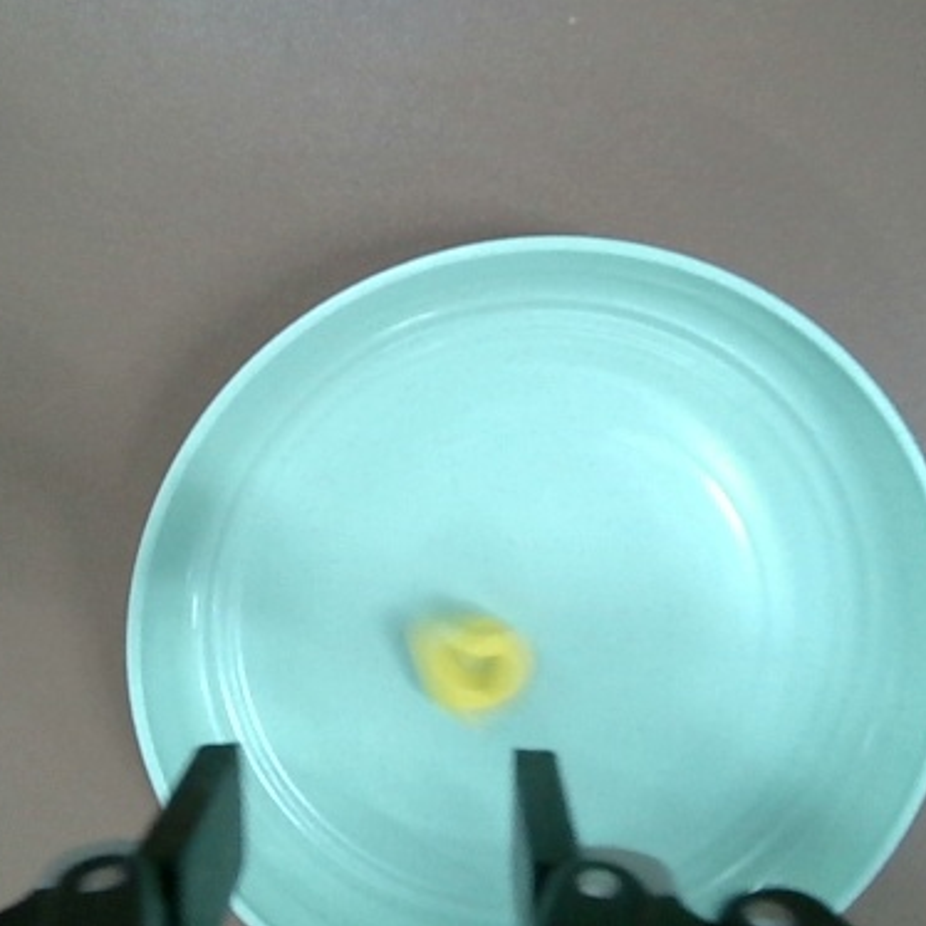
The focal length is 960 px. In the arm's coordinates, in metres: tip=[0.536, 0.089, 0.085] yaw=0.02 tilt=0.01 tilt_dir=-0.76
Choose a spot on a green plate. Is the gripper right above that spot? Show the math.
Green plate: at (590, 441)
Where the gripper would land: (397, 648)
Error right in the picture ~ 0.049 m
Error up in the picture ~ 0.053 m
Picture right, in the arm's axes = (cos(yaw), sin(yaw)) = (cos(0.02), sin(0.02)) = (1.000, 0.020)
Picture up, in the arm's axes = (-sin(yaw), cos(yaw)) = (-0.020, 1.000)
Move = error right * picture right + error up * picture up = 0.049 * (1.000, 0.020) + 0.053 * (-0.020, 1.000) = (0.048, 0.054) m
New position = tip + move = (0.536, 0.089) + (0.048, 0.054) = (0.584, 0.143) m
Length of the move = sqrt(0.048**2 + 0.054**2) = 0.072 m
Lined up (within 0.02 m)? 0.072 >= 0.02, so no
